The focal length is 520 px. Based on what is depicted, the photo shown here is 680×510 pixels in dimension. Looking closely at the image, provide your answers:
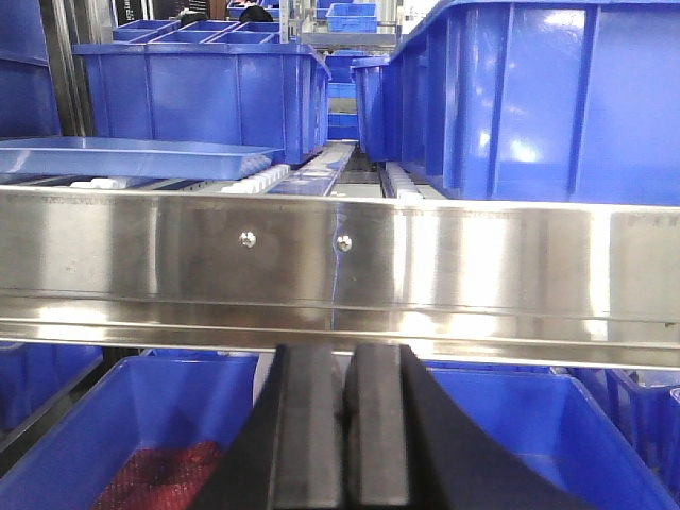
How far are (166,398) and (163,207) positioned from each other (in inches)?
25.37

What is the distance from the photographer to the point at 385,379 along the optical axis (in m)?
0.098

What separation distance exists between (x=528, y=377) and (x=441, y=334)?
1.986 ft

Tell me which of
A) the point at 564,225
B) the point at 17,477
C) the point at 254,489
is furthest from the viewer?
the point at 17,477

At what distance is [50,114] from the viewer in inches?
37.42

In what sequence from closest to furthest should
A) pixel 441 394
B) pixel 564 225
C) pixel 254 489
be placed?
pixel 254 489 → pixel 441 394 → pixel 564 225

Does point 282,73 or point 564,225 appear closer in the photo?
point 564,225

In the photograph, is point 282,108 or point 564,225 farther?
point 282,108

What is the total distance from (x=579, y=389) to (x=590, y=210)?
0.630 metres

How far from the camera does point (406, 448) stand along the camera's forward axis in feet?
0.275

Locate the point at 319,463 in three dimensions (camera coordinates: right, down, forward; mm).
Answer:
(-3, 34, 78)

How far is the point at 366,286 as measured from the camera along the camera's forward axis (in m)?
0.323

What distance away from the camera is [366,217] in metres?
0.312

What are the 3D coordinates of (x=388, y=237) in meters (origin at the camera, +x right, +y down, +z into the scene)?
(0.029, 0.000, 0.316)

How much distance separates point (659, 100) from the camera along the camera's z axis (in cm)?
38.9

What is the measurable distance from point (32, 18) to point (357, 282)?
91.6cm

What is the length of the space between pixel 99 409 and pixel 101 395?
0.021 meters

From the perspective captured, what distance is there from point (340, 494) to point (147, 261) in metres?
0.281

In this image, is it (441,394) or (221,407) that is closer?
(441,394)

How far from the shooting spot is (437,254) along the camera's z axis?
0.317 metres

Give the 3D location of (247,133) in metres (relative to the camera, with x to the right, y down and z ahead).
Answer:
(-0.135, -0.153, 0.771)

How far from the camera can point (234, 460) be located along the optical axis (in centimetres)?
7.6

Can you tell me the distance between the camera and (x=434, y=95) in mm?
469
